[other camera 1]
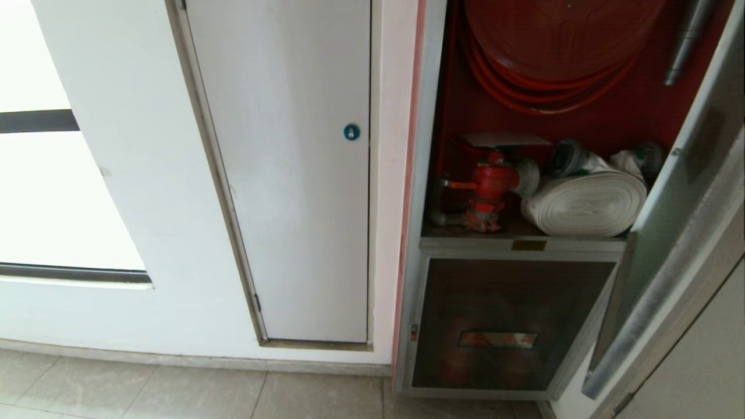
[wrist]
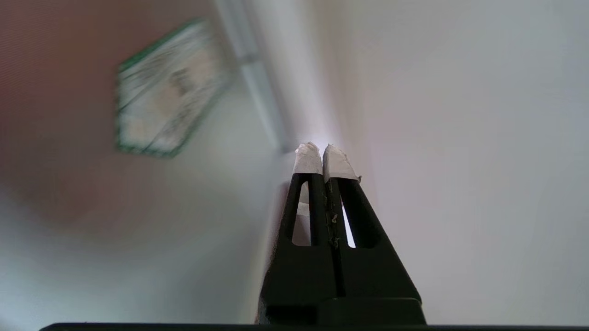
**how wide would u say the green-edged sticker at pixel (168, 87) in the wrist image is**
It's about 14.4 cm across.

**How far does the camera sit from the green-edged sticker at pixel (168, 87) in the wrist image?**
Estimated at 46.7 cm.

